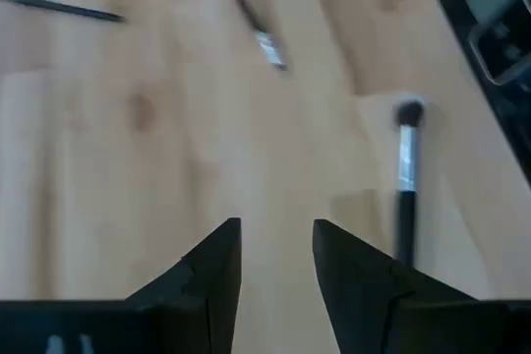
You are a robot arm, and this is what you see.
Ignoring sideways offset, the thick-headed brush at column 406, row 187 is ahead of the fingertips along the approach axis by 4.0 inches.
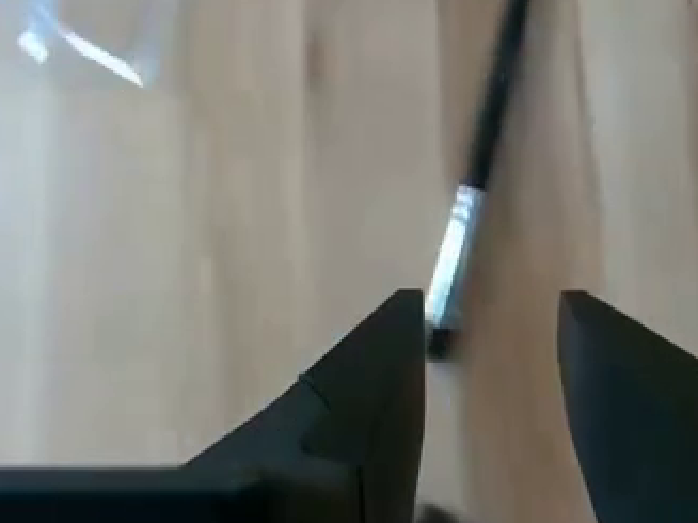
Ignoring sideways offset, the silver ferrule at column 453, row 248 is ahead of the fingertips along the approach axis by 3.7 inches.
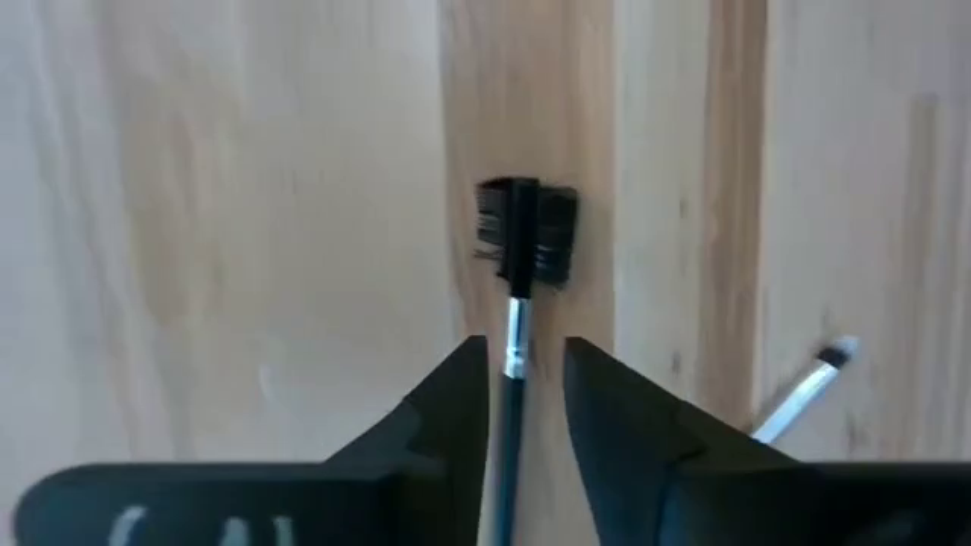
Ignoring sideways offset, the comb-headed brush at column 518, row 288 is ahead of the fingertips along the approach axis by 0.7 inches.
